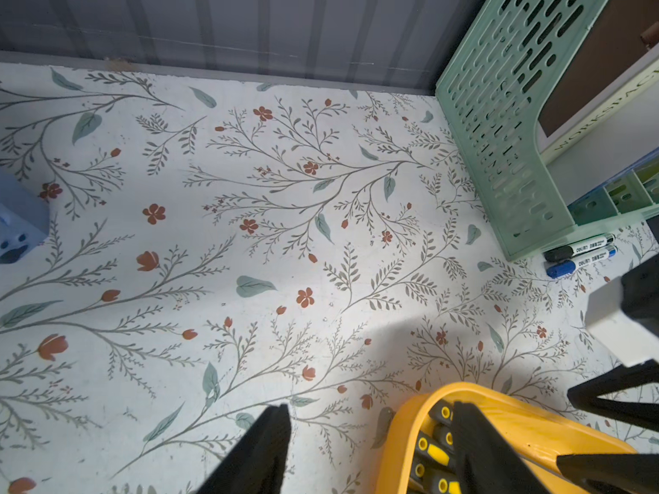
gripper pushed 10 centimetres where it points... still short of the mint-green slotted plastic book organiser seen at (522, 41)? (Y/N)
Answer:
Y
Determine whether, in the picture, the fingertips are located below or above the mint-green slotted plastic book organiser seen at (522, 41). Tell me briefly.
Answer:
The fingertips appear below the mint-green slotted plastic book organiser seen at (522, 41) in the picture.
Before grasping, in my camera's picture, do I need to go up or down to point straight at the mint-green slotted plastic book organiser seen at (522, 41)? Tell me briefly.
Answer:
Should be up.
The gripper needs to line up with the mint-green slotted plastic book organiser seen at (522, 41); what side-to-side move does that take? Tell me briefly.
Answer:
15.9 centimetres to the right or so.
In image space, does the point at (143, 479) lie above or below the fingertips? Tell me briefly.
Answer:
In the photo, the point at (143, 479) is below the fingertips.
